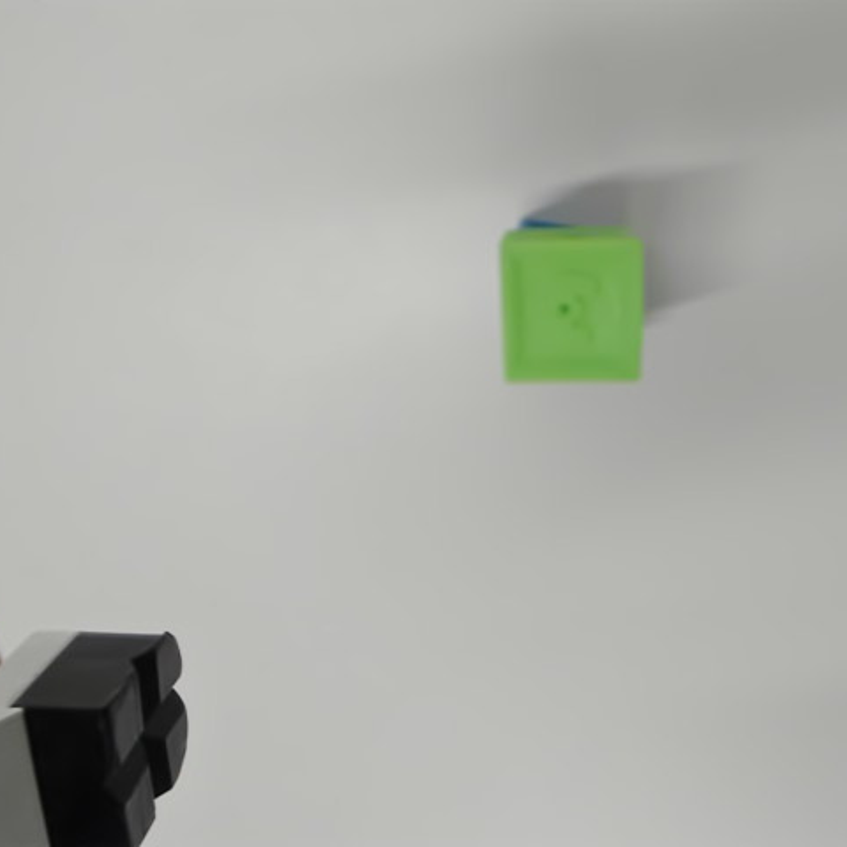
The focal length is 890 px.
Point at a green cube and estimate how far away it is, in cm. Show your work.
Pixel: (570, 277)
Edges: (503, 304), (643, 304)
Apparent span = 643 - 503 = 140 px
Physical span ≈ 5.4 cm
Distance = focal length · physical span / apparent span = 890 · 5.4 / 140 = 34.3 cm
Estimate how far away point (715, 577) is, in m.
0.491
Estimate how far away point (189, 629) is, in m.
0.508
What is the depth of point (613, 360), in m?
0.352
